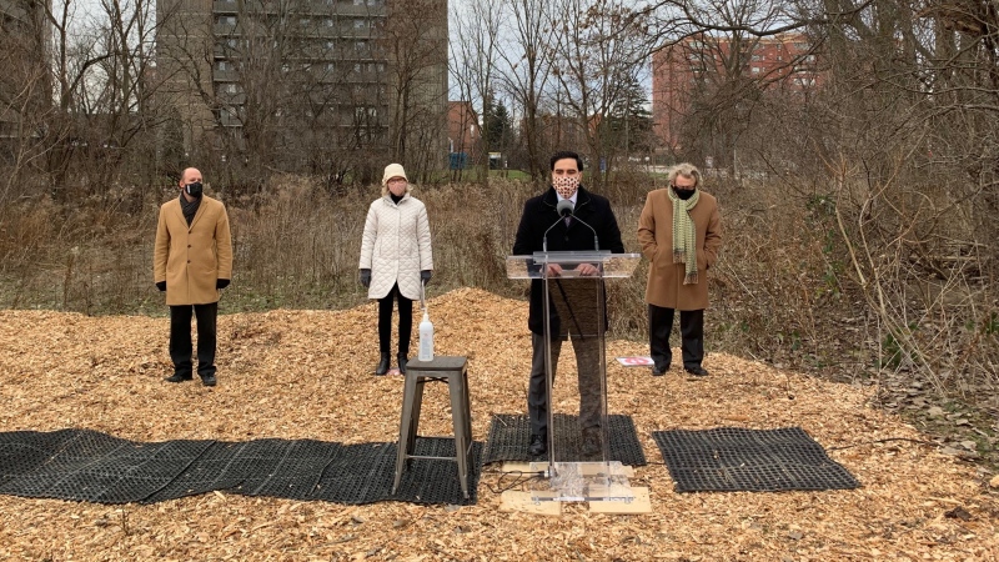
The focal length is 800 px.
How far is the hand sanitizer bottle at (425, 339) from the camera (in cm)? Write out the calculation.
Opposite edges: (426, 310), (426, 361)
True size parallel to the image plane ≈ 26.2 cm
Apparent size = 361 − 310 = 51 px
Distance = focal length × true size ÷ apparent size = 800 × 26.2 ÷ 51 = 411.0 cm
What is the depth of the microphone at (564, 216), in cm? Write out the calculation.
Opposite edges: (570, 199), (547, 251)
True size parallel to the image plane ≈ 29.3 cm
Apparent size = √((570 − 547)² + (251 − 199)²) = 57 px
Distance = focal length × true size ÷ apparent size = 800 × 29.3 ÷ 57 = 411.2 cm
